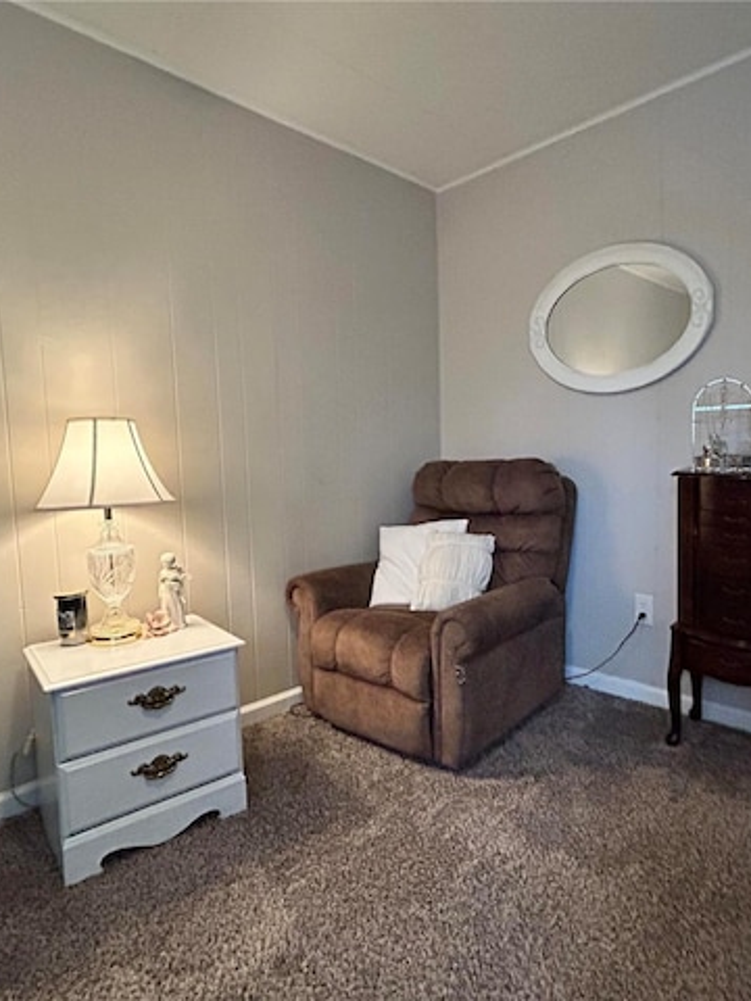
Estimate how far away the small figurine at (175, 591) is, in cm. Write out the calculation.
Opposite edges: (172, 552), (173, 631)
True span ≈ 25.3 cm
Apparent span = √((173 - 172)² + (631 - 552)²) = 79 px
Focal length ≈ 590 px
Depth = focal length × true span / apparent span = 590 × 25.3 / 79 = 188.9 cm
